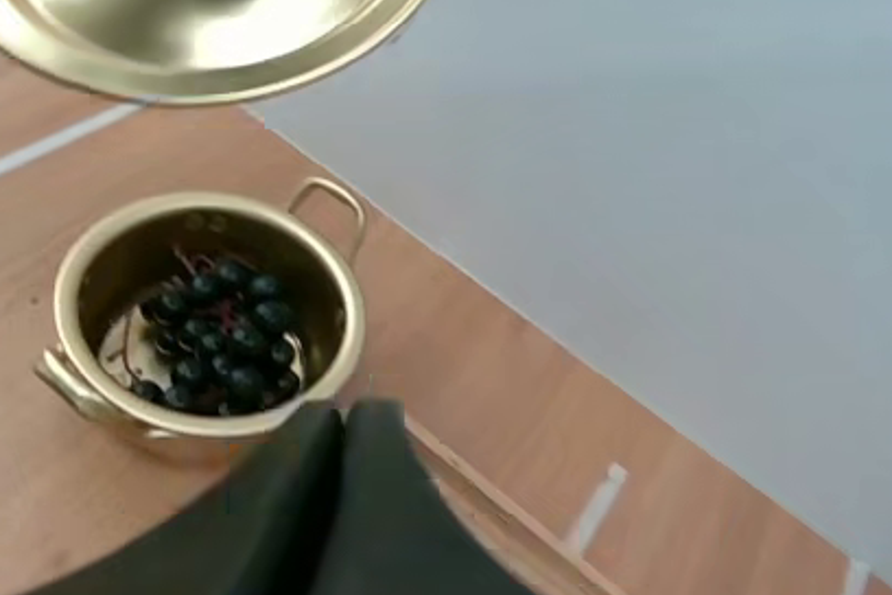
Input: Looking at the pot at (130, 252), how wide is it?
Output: About 15.8 centimeters
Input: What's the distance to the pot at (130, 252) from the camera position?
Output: About 47.2 centimeters
